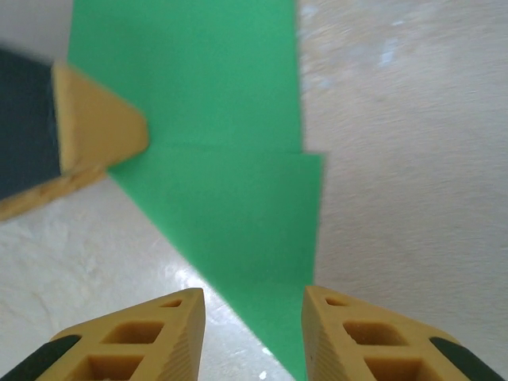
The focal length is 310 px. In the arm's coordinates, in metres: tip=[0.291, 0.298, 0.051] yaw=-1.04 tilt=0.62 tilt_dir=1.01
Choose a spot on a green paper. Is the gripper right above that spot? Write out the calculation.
Green paper: at (209, 67)
Spot straight below the gripper: (284, 276)
Offset right in the image ≈ -0.034 m
Offset up in the image ≈ 0.094 m
Image right, in the arm's axes = (cos(yaw), sin(yaw)) = (cos(-1.04), sin(-1.04)) = (0.506, -0.862)
Image up, in the arm's axes = (-sin(yaw), cos(yaw)) = (0.862, 0.506)
Move = offset right × image right + offset up × image up = -0.034 × (0.506, -0.862) + 0.094 × (0.862, 0.506) = (0.064, 0.077) m
Goal = tip + move = (0.291, 0.298) + (0.064, 0.077) = (0.355, 0.375) m
Length of the move = √(0.064² + 0.077²) = 0.100 m
Lined up (within 0.02 m)? 0.100 ≥ 0.02, so no
